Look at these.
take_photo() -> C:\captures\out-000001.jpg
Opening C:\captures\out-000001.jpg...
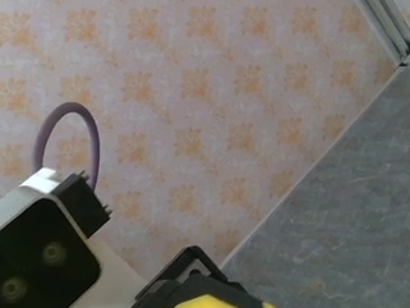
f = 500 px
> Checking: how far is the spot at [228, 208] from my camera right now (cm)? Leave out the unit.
87.1
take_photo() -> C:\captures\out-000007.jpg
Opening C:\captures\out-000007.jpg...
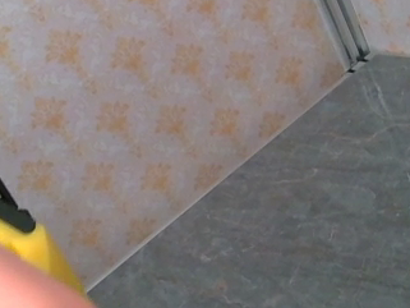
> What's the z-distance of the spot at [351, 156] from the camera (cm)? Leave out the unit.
64.8
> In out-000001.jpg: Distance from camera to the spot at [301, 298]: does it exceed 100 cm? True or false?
False.
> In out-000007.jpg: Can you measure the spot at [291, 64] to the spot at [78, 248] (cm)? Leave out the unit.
46.3
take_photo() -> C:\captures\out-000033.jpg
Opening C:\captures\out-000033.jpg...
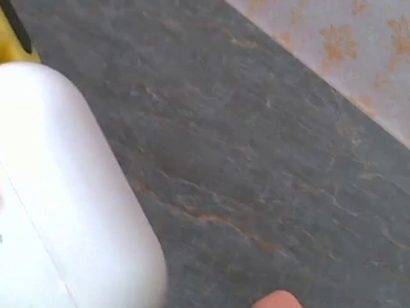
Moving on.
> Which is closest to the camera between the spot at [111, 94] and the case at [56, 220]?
case at [56, 220]
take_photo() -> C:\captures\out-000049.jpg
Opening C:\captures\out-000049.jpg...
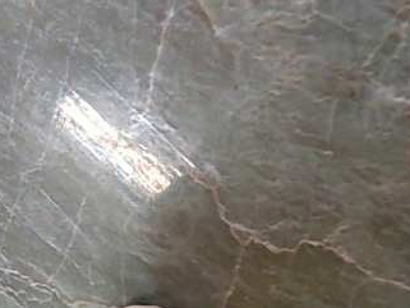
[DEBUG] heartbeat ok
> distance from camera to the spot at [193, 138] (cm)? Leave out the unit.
8.4
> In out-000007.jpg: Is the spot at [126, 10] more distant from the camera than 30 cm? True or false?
True.
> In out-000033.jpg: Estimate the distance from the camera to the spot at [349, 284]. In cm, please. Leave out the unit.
47.0
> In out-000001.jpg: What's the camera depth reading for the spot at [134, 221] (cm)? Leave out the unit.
80.5
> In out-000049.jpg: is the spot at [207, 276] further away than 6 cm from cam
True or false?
True.
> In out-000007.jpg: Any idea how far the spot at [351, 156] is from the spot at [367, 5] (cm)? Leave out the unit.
29.2
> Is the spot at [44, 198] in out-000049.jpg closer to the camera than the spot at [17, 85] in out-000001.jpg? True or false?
True.
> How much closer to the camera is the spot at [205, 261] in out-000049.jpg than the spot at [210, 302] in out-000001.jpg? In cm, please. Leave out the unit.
7.8
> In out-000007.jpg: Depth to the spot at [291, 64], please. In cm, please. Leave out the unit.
85.4
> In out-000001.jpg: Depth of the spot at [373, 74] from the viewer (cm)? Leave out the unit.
93.4
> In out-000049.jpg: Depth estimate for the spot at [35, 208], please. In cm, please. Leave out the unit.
9.9
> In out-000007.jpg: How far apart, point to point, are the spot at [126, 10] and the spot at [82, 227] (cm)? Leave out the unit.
33.3
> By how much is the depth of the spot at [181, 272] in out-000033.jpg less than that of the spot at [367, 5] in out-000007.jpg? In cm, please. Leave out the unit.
37.2
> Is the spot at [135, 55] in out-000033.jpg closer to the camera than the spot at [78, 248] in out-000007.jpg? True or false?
True.
